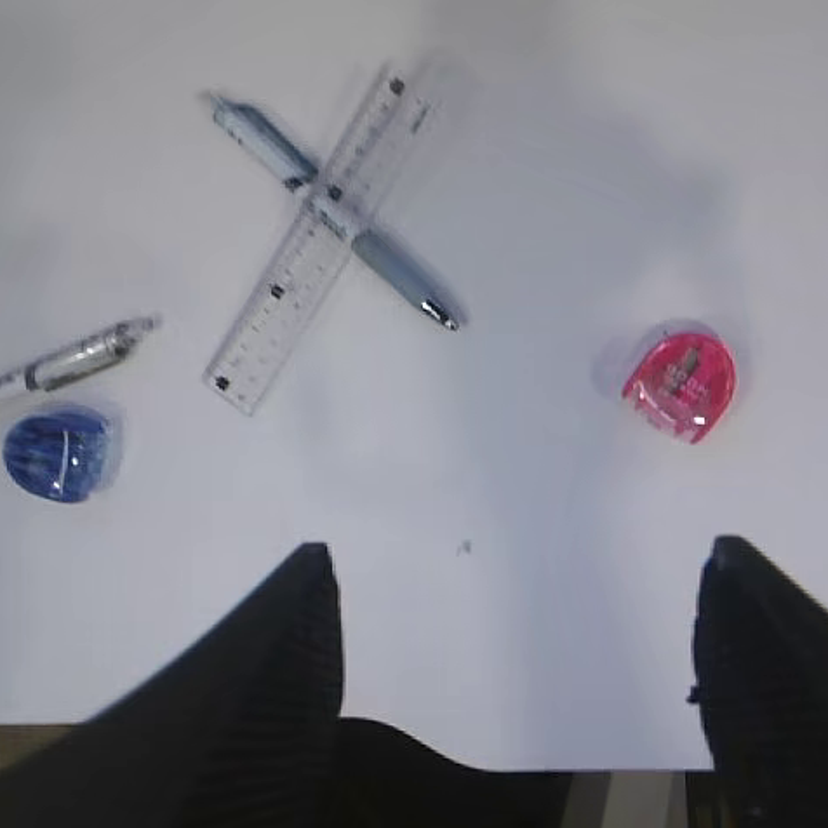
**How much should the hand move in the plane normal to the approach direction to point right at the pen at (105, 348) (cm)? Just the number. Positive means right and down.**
-17.3, 6.8

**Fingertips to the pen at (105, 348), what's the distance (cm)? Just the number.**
31.5

